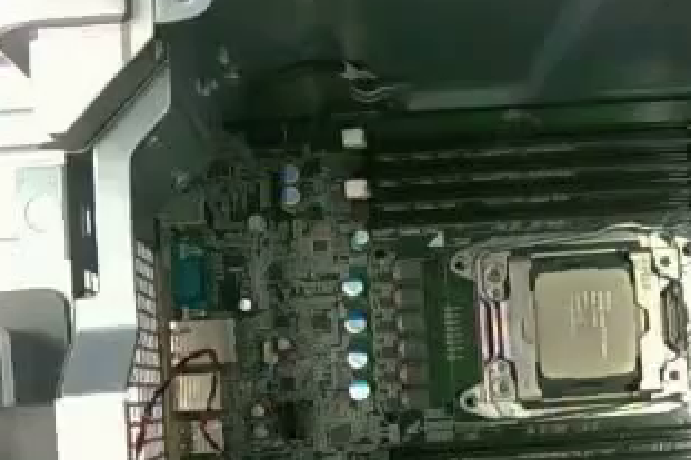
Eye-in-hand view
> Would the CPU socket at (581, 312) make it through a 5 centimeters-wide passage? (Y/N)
N
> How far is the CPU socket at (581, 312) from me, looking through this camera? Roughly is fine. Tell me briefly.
Roughly 35 centimeters.
